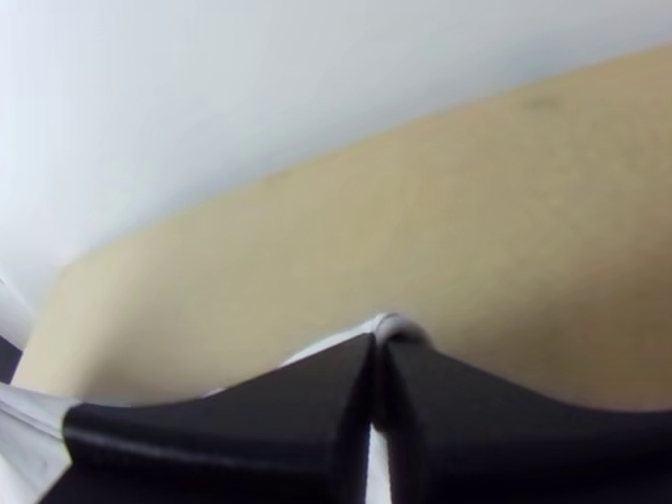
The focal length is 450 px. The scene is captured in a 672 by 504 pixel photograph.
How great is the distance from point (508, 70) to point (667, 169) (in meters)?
0.221

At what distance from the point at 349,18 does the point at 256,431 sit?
1.431 feet

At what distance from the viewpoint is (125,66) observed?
47.1cm

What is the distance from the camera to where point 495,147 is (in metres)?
0.358

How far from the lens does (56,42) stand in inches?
17.63

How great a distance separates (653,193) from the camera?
0.806 ft

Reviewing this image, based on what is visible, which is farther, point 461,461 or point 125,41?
point 125,41

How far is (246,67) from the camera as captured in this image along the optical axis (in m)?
0.461

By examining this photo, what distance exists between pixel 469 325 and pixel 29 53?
2.039 feet

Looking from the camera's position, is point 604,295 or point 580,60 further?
point 580,60

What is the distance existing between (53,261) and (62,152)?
0.351m

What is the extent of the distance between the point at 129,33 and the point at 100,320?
382 millimetres

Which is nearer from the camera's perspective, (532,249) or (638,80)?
(532,249)

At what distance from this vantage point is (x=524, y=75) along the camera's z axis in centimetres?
41.5

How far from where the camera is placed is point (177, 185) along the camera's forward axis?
2.009ft

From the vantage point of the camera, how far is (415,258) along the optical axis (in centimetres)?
33.2

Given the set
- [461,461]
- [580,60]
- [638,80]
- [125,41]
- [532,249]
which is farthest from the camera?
[125,41]

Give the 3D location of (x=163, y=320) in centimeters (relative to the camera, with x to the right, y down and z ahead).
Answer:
(-19.4, 7.7, 47.4)

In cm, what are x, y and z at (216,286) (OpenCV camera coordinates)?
(-12.4, 3.6, 45.6)

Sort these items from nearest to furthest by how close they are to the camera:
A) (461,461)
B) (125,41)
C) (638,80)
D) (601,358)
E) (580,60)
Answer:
1. (461,461)
2. (601,358)
3. (638,80)
4. (580,60)
5. (125,41)

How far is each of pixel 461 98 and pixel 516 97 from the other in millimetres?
77

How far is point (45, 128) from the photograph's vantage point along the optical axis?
561mm

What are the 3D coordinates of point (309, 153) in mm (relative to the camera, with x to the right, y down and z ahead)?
(-33, -119, 541)
